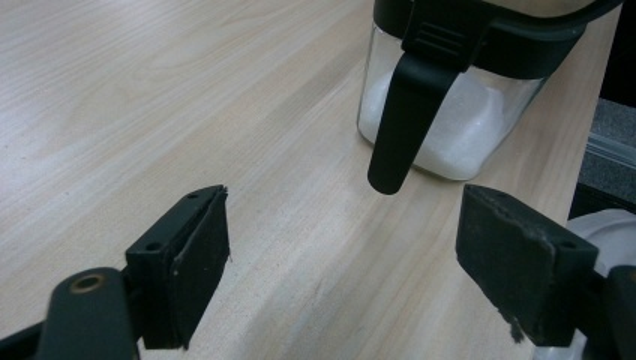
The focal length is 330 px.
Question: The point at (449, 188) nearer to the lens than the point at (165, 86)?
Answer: yes

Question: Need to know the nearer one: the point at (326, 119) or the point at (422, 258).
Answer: the point at (422, 258)

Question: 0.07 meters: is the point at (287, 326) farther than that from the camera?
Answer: yes

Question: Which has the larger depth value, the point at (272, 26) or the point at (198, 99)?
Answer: the point at (272, 26)

